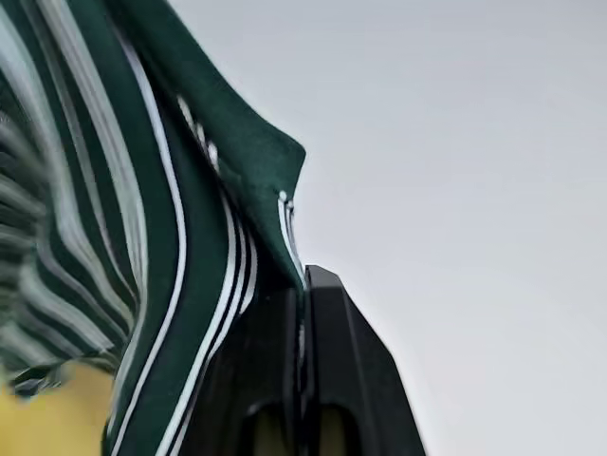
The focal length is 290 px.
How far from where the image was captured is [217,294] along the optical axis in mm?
93

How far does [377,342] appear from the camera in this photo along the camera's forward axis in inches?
2.65

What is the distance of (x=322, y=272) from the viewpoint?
82 mm

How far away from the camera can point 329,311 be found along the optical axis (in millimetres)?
68

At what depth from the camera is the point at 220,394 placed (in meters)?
0.06

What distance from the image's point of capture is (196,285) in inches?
3.69

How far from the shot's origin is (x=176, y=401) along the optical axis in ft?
0.29

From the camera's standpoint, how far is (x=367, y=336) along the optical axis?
0.07 meters
